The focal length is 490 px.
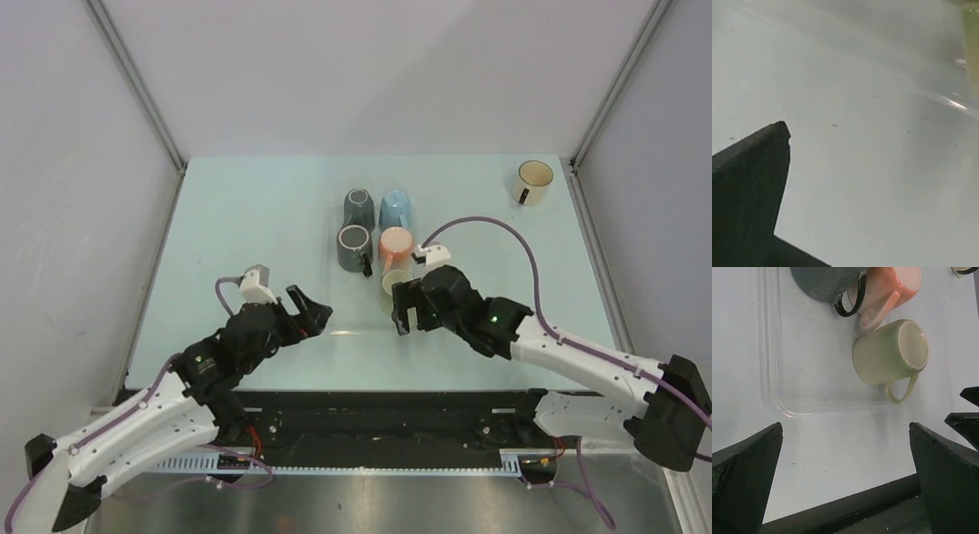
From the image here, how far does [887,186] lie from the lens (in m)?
0.292

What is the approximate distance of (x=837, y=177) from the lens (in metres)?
0.303

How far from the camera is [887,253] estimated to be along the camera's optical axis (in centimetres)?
29.8

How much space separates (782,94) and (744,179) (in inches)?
7.61

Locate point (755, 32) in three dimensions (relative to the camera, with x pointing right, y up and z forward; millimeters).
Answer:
(-55, 63, 310)

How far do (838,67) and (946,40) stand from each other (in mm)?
67

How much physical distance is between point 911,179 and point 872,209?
3.1 cm

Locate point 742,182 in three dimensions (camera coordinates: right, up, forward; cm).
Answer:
(-2.3, -1.1, 11.8)

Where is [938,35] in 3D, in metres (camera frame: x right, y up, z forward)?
(0.053, 0.056, 0.269)

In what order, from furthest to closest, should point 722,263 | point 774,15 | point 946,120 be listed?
point 774,15 > point 946,120 > point 722,263

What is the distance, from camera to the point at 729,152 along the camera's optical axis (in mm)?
124

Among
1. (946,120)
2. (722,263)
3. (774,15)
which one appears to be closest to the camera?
(722,263)

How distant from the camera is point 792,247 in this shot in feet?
1.062

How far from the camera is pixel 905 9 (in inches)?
10.81

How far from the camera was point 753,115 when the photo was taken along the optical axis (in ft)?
1.044

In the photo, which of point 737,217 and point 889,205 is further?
point 889,205

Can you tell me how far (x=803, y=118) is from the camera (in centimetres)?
30.6

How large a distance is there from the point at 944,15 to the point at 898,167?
0.093m

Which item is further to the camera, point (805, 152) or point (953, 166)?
point (805, 152)

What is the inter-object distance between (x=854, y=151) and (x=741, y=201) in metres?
0.182

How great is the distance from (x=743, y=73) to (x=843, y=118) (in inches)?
2.83

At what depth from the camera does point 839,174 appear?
0.992ft
